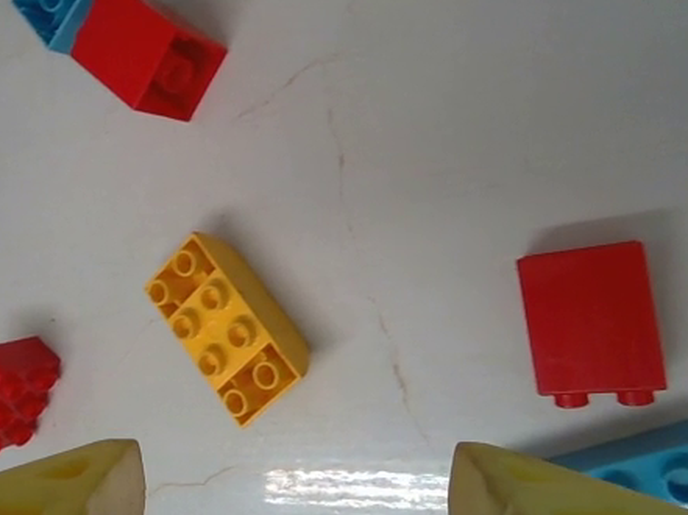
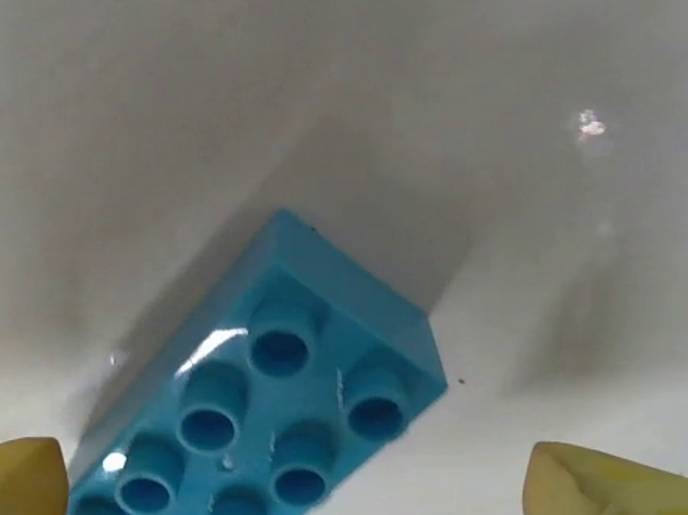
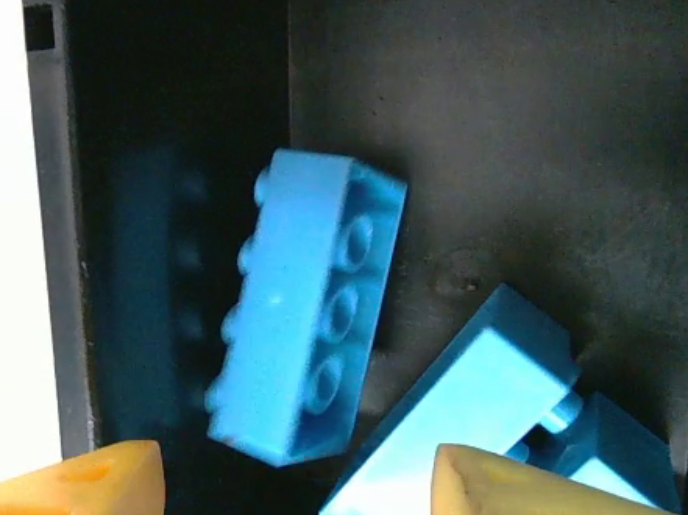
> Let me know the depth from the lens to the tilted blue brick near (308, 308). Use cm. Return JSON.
{"result_cm": 13.0}
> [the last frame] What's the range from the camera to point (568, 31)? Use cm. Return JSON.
{"result_cm": 13.4}
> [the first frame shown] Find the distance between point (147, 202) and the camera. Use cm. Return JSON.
{"result_cm": 24.1}
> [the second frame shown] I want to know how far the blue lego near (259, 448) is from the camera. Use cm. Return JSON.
{"result_cm": 9.0}
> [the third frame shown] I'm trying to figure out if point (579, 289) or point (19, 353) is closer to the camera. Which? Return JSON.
{"result": "point (579, 289)"}
